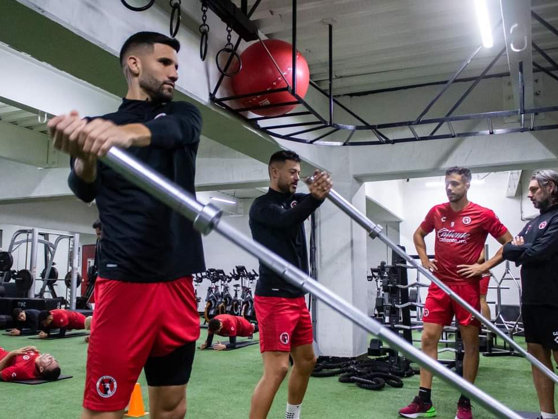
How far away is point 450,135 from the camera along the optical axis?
14.3 feet

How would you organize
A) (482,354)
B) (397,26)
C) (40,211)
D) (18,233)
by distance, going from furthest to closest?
(40,211) > (18,233) > (482,354) > (397,26)

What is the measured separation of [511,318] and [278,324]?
7.60m

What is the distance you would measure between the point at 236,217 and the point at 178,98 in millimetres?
10646

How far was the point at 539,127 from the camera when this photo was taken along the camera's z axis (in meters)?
4.33

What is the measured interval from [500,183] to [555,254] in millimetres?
9386

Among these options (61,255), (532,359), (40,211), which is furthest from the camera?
(61,255)

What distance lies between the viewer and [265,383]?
7.98 feet

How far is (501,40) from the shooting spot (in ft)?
14.8

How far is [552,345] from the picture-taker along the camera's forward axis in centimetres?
277

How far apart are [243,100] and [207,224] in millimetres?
2832

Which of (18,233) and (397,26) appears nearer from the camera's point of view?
(397,26)

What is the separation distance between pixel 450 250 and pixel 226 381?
2239 mm

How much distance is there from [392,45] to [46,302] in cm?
765

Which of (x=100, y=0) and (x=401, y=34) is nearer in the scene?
(x=100, y=0)

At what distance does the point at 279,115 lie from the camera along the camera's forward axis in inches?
153

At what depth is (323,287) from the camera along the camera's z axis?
996 millimetres

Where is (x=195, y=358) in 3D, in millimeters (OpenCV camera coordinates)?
(-909, 1617, 5535)

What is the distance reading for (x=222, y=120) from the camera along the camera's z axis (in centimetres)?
381

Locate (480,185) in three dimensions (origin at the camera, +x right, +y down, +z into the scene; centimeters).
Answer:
(464, -56, 1177)

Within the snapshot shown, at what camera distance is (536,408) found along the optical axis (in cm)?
362

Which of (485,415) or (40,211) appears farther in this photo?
(40,211)

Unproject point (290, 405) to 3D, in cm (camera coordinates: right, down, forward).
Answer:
(6, 102, 265)
